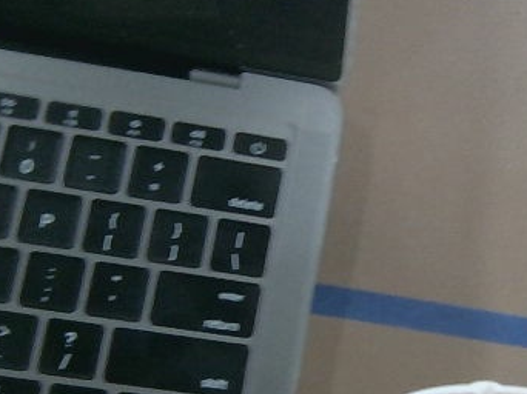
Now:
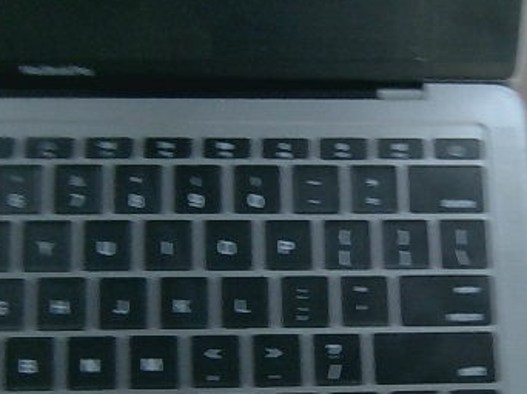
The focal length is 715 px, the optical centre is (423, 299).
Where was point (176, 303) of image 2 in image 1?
out of view
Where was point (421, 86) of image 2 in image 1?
[238, 75]
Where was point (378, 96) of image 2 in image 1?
[190, 77]
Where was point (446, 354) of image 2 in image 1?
[190, 361]
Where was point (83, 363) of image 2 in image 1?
out of view
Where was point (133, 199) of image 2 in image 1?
out of view
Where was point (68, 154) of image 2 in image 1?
out of view
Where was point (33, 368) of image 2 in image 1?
out of view
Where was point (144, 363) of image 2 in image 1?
out of view
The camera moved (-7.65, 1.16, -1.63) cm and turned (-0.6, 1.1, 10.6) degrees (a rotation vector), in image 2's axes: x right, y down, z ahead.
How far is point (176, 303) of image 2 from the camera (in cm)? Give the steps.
Match in image 1: out of view, so can't triangulate
Depth by eye ≈ 22.7 cm
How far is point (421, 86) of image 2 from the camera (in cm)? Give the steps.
Match in image 1: (238, 75)
Lens distortion: small
With the camera's turn undone = (238, 75) rotated by (0.6, -1.1, -10.6) degrees = (184, 105)
Shift in x = 184 − 421 = -237 px
Pixels from centre = 184 − 423 = -239 px
Depth = (focal length × move right − pixels from centre × move ahead) / shift = (715 × (-7.65) − (-239) × (-1.63)) / (-237) = (-5469.75 − 389.57) / (-237) = -5859.32 / (-237) = 24.7 cm
